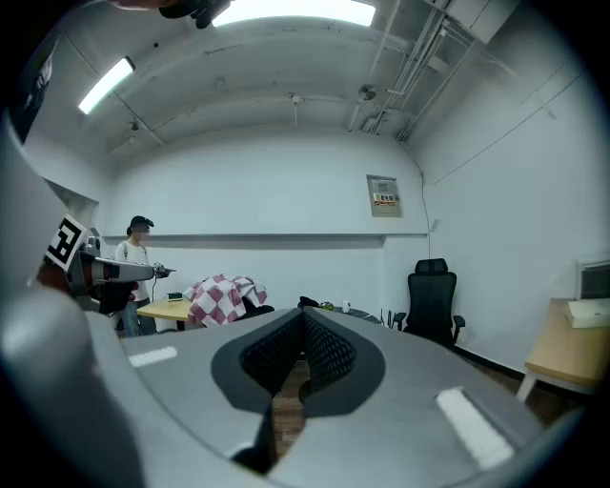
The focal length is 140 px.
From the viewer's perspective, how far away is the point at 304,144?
5.308 feet

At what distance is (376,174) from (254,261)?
1.78 metres

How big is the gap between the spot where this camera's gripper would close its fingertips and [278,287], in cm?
149.3

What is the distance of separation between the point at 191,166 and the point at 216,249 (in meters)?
1.21

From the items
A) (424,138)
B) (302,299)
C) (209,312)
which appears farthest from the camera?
(424,138)

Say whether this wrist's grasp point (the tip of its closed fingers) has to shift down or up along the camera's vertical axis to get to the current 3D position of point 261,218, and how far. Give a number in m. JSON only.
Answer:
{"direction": "up", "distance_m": 0.281}

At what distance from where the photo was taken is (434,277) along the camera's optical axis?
1.19 m

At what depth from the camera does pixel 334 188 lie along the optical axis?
1.54m

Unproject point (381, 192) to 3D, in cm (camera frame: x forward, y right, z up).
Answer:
(162.2, 94.1, 60.5)

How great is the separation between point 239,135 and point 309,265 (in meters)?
1.94

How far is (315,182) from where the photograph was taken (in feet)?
5.05

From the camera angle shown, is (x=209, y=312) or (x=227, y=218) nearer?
(x=209, y=312)

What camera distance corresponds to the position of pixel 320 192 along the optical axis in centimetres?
152.5

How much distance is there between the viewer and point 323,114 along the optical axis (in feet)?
5.16

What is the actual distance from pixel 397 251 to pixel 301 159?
1.57m

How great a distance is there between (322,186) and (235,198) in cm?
96.9

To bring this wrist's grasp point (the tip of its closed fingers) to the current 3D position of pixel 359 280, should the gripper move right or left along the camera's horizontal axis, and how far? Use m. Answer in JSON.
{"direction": "right", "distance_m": 0.623}

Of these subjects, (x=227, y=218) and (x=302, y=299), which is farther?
(x=227, y=218)

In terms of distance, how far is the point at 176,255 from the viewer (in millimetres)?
1462

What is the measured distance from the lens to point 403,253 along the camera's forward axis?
153.0cm

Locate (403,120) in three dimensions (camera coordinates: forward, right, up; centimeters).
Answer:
(144.9, 138.6, 170.8)

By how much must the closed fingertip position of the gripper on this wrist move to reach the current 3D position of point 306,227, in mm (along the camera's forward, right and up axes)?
(1350, 12, 190)

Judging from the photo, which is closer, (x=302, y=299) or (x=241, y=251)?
(x=302, y=299)

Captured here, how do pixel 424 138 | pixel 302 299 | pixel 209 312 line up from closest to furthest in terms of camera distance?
pixel 209 312 → pixel 302 299 → pixel 424 138

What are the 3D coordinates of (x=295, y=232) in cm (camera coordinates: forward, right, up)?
(144.3, -10.1, 8.7)

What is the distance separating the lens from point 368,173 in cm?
160.2

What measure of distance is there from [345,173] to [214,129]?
2001 mm
